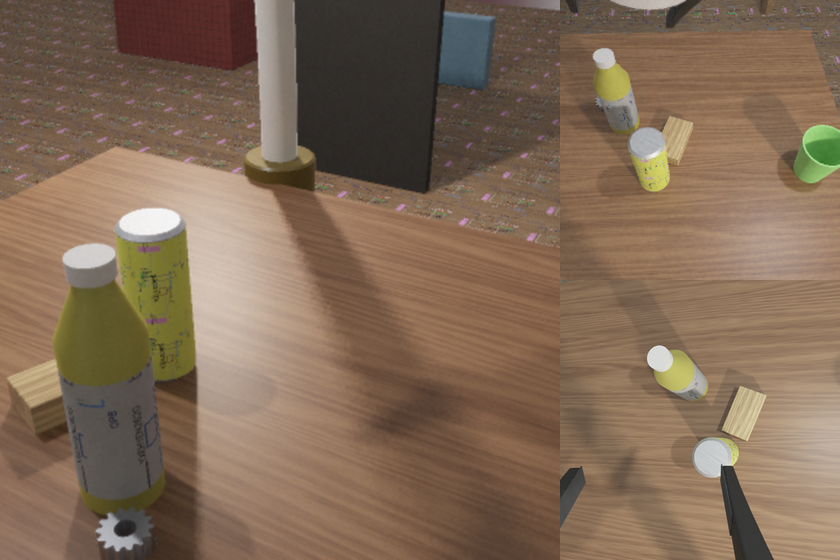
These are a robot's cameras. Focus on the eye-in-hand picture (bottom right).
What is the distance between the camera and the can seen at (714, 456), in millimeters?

roughly 335 mm

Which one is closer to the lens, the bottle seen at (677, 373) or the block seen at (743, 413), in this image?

the bottle

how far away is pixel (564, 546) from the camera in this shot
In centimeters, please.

roughly 52.4 cm

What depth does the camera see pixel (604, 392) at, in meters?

roughly 0.531 m

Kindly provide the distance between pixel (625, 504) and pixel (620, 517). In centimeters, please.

roughly 2.7 cm

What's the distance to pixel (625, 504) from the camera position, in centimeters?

roughly 50.1 cm

